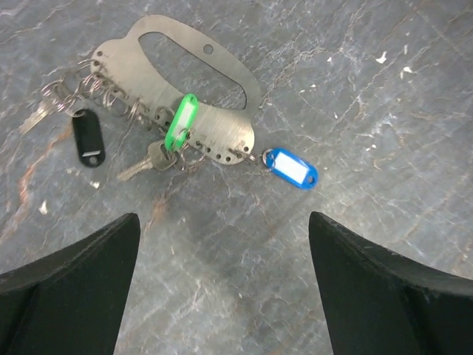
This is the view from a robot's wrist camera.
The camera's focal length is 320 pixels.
From the green tag at 188,109, the spot where the key at 157,160 is lies, in the camera's frame, 1.1 inches to the left, 1.6 inches down and 0.6 inches forward.
If the robot picked up the blue tag at 285,164, it would carry it to the key by moving it to the left in the frame.
Vertical direction in the photo, the green tag at 188,109 to the blue tag at 285,164: down.
